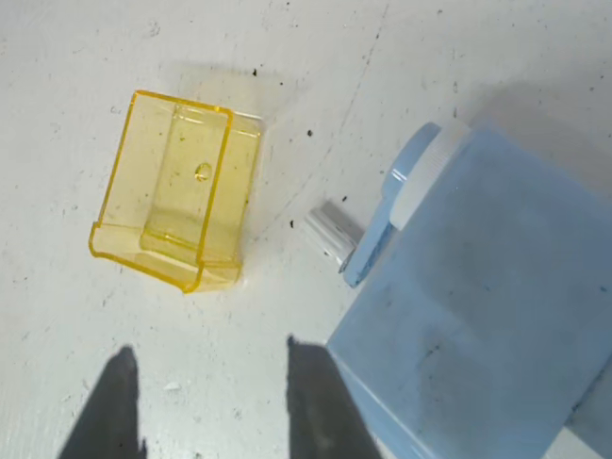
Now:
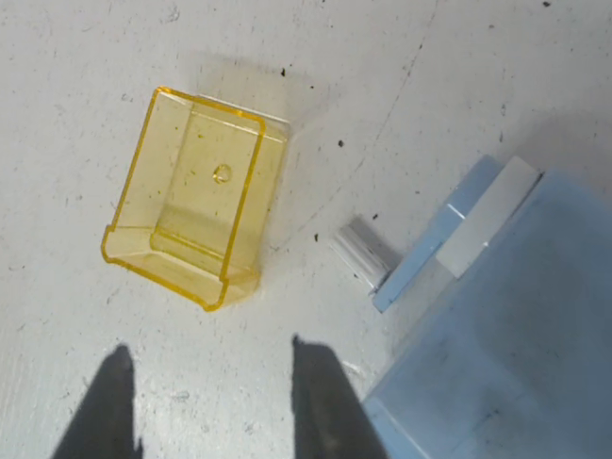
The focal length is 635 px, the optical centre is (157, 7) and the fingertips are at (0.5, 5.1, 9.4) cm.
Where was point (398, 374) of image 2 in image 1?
[348, 323]
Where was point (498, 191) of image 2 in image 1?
[435, 150]
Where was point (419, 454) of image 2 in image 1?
[370, 396]
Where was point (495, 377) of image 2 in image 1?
[435, 316]
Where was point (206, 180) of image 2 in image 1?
[189, 179]
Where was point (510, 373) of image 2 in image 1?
[448, 311]
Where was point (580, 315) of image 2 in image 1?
[507, 249]
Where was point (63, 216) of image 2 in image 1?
[60, 226]
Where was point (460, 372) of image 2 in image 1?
[403, 315]
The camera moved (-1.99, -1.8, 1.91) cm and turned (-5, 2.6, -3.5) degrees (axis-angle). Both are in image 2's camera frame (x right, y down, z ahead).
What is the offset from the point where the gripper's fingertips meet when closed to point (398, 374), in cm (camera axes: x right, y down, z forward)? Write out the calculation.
In image 1: (348, 323)
Lens distortion: small
Without the rotation = (348, 323) rotated by (5, -2.6, 3.5) degrees = (293, 263)
Parallax in y = 263 - 374 = -111 px
Pixels from centre = 263 - 7 = 256 px
Depth = (focal length · move down - pixels from centre · move ahead) / parallax = (635 · (-1.8) - 256 · 1.91) / (-111) = (-1143 - 488.96) / (-111) = -1631.96 / (-111) = 14.7 cm
Right of the camera ≈ 5.6 cm
Down from the camera ≈ 7.9 cm
Offset = (right, down, depth) - fingertips = (5.6, 7.9, 14.7) - (0.5, 5.1, 9.4) = (5.1, 2.8, 5.3) cm
Between the fingers? no
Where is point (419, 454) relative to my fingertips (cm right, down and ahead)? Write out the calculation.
In image 1: (370, 396)
Lens distortion: small
Without the rotation = (370, 396) rotated by (5, -2.6, 3.5) degrees = (308, 330)
Parallax in y = 330 - 454 = -124 px
Pixels from centre = 330 - 7 = 323 px
Depth = (focal length · move down - pixels from centre · move ahead) / parallax = (635 · (-1.8) - 323 · 1.91) / (-124) = (-1143 - 616.93) / (-124) = -1759.93 / (-124) = 14.2 cm
Right of the camera ≈ 5.8 cm
Down from the camera ≈ 9.3 cm
Offset = (right, down, depth) - fingertips = (5.8, 9.3, 14.2) - (0.5, 5.1, 9.4) = (5.3, 4.2, 4.8) cm
Between the fingers? no
